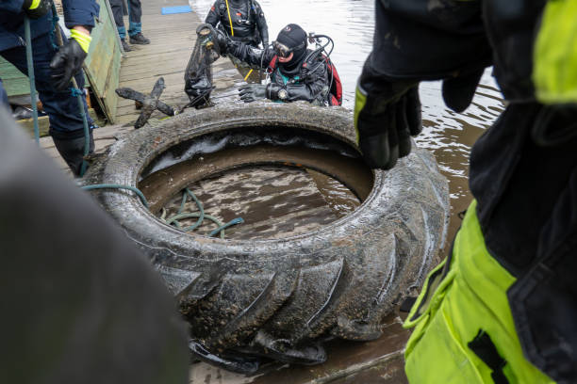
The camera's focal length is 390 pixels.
The camera sees the rubber boot at [73, 149] at a depth of 2.2 meters.
